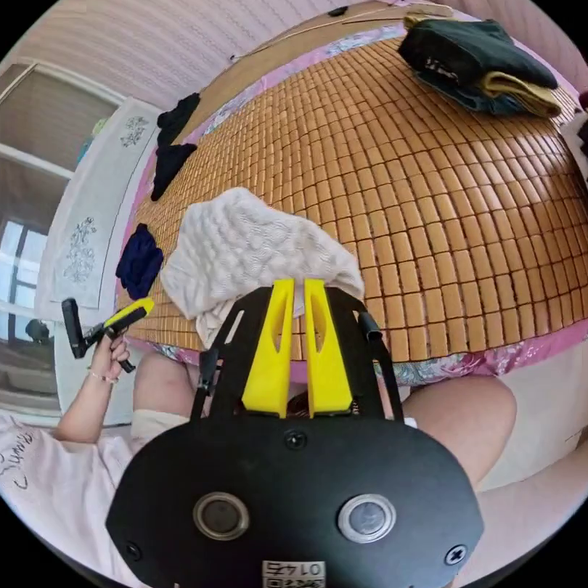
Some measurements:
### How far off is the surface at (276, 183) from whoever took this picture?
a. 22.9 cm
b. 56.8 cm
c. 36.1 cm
c.

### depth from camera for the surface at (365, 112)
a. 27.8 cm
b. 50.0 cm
a.

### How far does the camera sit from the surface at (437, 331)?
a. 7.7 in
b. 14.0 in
a.

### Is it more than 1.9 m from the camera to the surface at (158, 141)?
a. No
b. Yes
a.

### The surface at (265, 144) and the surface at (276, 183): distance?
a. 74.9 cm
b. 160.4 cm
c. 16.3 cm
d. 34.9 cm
c.

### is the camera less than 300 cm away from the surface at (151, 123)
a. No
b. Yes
b.

